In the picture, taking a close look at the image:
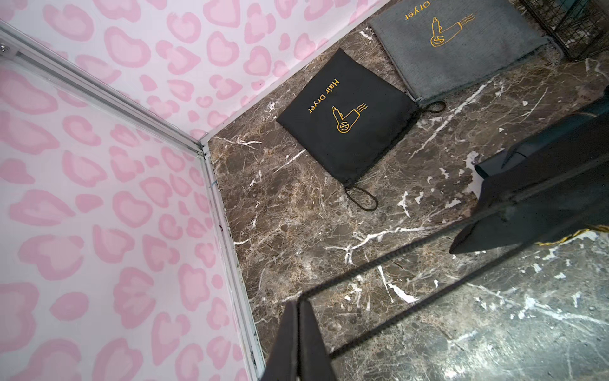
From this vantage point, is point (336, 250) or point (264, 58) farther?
point (264, 58)

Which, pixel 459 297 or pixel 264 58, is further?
pixel 264 58

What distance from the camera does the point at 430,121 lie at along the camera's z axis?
1.290 feet

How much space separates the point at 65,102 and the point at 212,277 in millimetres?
421

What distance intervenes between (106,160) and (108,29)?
218 mm

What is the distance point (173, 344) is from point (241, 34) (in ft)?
1.903

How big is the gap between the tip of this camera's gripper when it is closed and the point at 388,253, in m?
0.309

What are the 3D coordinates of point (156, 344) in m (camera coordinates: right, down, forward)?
(-0.225, 0.232, 0.341)

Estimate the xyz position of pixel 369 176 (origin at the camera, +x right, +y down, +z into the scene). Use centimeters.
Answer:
(14.0, -2.4, 41.2)

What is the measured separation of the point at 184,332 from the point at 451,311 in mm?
446

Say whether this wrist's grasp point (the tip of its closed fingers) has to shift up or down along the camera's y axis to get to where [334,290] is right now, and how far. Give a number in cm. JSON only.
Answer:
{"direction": "down", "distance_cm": 12.1}

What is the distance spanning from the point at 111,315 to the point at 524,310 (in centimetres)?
57.8

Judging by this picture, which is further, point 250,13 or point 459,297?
point 250,13

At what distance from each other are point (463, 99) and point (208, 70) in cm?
53.1

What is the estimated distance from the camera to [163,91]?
0.500m

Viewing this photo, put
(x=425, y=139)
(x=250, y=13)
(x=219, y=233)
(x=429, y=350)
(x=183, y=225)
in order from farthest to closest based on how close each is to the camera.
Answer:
(x=219, y=233) > (x=183, y=225) > (x=250, y=13) > (x=425, y=139) > (x=429, y=350)

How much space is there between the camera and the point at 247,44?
0.486 meters

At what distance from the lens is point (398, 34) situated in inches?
17.70

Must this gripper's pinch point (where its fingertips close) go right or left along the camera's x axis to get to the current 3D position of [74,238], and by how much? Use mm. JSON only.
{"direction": "left", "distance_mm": 325}

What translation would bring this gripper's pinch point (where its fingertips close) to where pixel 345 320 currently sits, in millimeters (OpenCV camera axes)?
(83, 162, 275)

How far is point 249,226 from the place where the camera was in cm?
49.1

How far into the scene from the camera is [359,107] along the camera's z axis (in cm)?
44.5

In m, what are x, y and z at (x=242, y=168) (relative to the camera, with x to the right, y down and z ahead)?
(-0.138, -0.050, 0.540)

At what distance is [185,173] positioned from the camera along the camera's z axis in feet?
1.923

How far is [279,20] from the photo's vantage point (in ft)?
1.547

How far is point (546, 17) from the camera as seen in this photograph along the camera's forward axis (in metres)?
0.358

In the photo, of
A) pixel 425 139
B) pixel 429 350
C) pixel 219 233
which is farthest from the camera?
pixel 219 233
